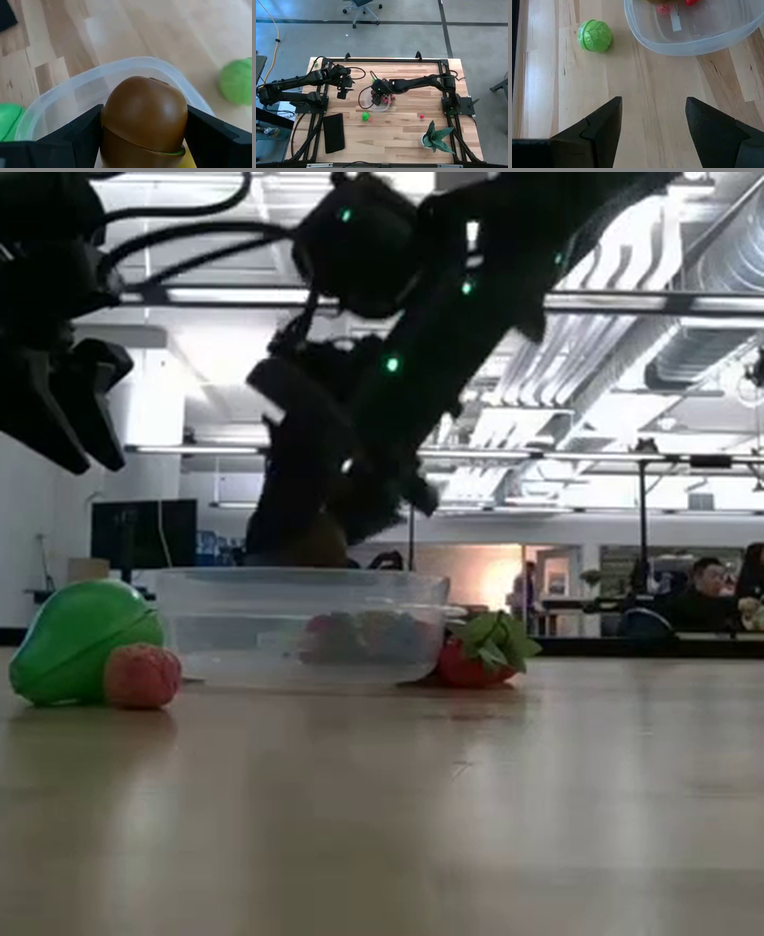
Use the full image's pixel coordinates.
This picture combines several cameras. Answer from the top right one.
> Is the gripper's aim off the small green cabbage near (595, 35) by no more than 2 in? True or false?
false
> From the fingertips, how far forward (along the gripper axis) is the small green cabbage near (595, 35) in inches? Round it.
6
